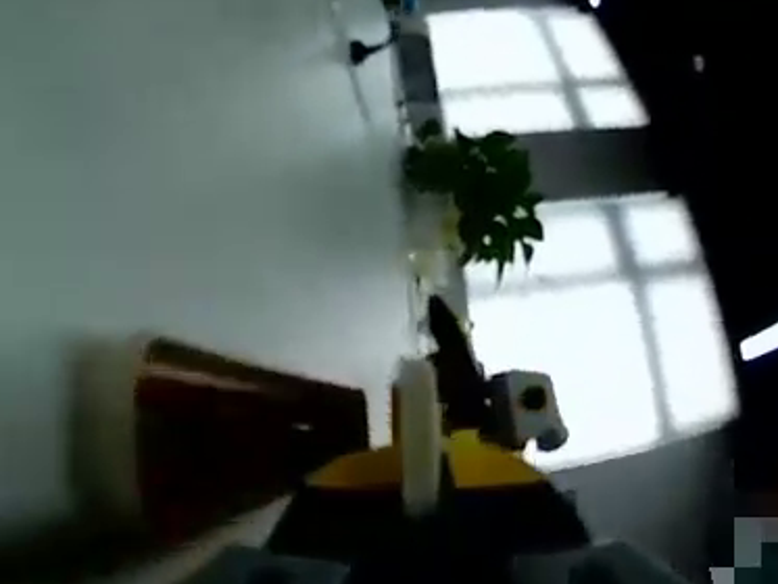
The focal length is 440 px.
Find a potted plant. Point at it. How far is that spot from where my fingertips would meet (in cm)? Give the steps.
Where the fingertips would meet: at (420, 417), depth: about 12.4 cm
Potted plant: at (480, 172), depth: about 101.4 cm
Forward = object depth - fingertip depth = 101.4 - 12.4 = 89.0 cm
Right of the fingertips: about 12.5 cm
Down from the fingertips: about -23.2 cm
Distance = sqrt(forward^2 + right^2 + down^2) = sqrt(89.0^2 + 12.5^2 + (-23.2)^2) = 92.8 cm
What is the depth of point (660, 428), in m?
2.24
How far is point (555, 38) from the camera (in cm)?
358.5
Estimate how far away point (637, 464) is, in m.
2.17
